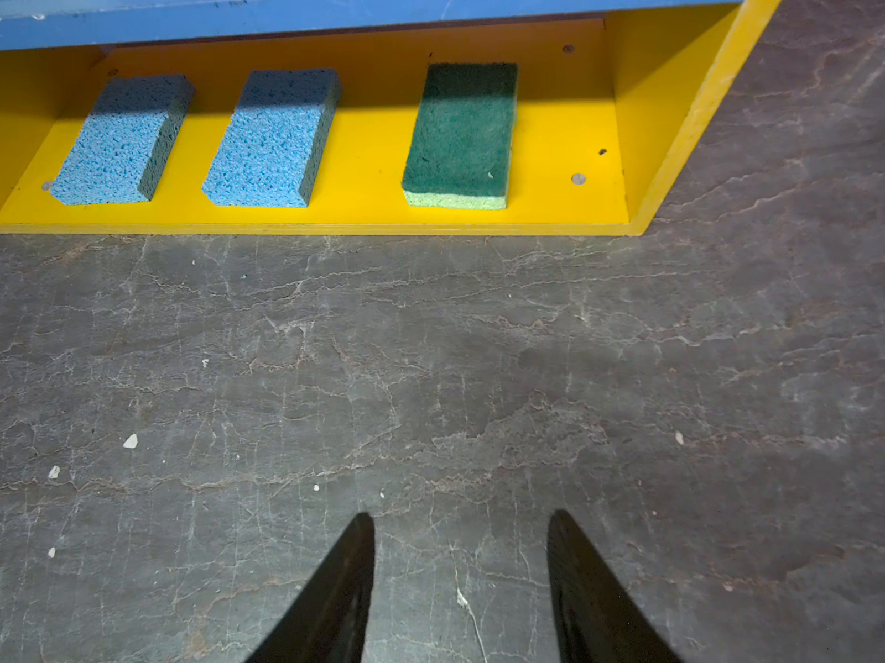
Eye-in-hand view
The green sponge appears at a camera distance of 24.6cm.
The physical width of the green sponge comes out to 6.8cm.
